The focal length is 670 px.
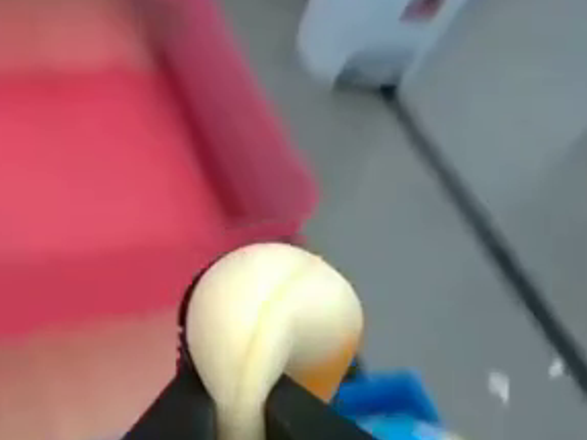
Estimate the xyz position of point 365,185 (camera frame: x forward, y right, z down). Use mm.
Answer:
(1731, 168, -83)

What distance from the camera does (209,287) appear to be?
0.107 meters

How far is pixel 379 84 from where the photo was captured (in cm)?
201.0

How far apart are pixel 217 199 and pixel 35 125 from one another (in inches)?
4.10

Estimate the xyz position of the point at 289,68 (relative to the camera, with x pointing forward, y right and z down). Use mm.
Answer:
(1935, -22, -421)

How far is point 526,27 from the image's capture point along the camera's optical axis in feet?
8.373

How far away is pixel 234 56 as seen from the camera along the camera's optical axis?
318 millimetres

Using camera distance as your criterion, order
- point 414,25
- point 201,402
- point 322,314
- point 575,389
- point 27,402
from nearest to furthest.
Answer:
1. point 201,402
2. point 322,314
3. point 27,402
4. point 575,389
5. point 414,25

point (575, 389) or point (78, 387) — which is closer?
point (78, 387)

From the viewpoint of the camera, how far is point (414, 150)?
1887mm

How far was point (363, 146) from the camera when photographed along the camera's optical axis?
182.5cm

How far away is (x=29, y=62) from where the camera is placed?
0.357m

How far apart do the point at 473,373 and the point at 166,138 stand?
124.3cm

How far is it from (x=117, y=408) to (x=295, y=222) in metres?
0.104

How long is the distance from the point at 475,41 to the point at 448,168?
0.684 meters

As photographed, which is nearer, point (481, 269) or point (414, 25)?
point (481, 269)

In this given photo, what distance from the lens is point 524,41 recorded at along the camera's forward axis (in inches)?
97.70

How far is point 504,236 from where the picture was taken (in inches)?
70.39

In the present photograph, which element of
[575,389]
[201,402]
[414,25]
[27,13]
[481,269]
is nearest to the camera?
[201,402]

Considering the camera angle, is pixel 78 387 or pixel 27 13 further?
pixel 27 13

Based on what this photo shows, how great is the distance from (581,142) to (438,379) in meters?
1.093

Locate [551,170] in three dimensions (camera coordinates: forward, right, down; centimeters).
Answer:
(204.4, 70.3, -12.9)
